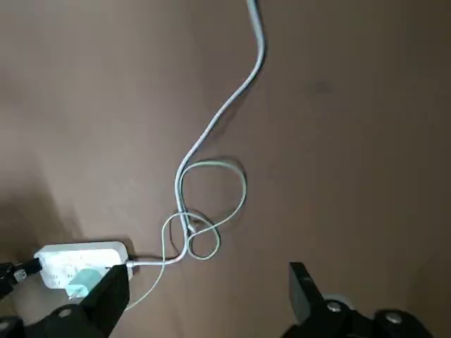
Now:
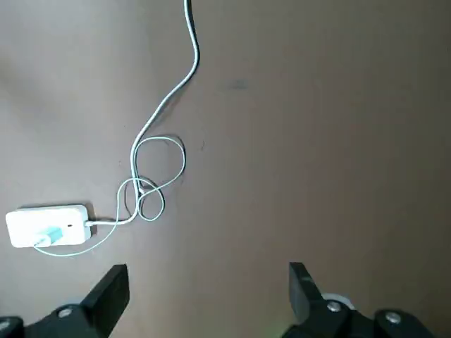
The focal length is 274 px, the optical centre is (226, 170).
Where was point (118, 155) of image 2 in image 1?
[159, 185]
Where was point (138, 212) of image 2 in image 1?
[188, 250]
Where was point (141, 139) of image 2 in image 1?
[188, 165]
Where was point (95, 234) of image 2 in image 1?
[137, 273]
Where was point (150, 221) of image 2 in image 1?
[203, 260]
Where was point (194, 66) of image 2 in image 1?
[256, 68]
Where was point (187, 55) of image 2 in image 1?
[247, 49]
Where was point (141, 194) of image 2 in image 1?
[192, 233]
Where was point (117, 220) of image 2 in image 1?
[163, 260]
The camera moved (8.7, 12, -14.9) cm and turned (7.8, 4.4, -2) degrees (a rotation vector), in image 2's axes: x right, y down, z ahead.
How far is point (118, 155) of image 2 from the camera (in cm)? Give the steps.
Match in image 1: (159, 185)
Lens distortion: small
Without the rotation = (159, 185) rotated by (-7.8, -4.4, 2) degrees = (134, 221)
Shift in y = 221 - 155 = 66 px
Pixels from centre = 221 - 170 = 51 px
Depth = (focal length · move down - pixels from centre · move ahead) / shift = (274 · 12 - 51 · (-14.9)) / 66 = (3288 - (-759.9)) / 66 = 4047.9 / 66 = 61.3 cm
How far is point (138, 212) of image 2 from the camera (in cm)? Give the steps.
Match in image 1: (188, 250)
Lens distortion: small
Without the rotation = (188, 250) rotated by (-7.8, -4.4, 2) degrees = (160, 292)
Shift in y = 292 - 212 = 80 px
Pixels from centre = 292 - 170 = 122 px
Depth = (focal length · move down - pixels from centre · move ahead) / shift = (274 · 12 - 122 · (-14.9)) / 80 = (3288 - (-1817.8)) / 80 = 5105.8 / 80 = 63.8 cm
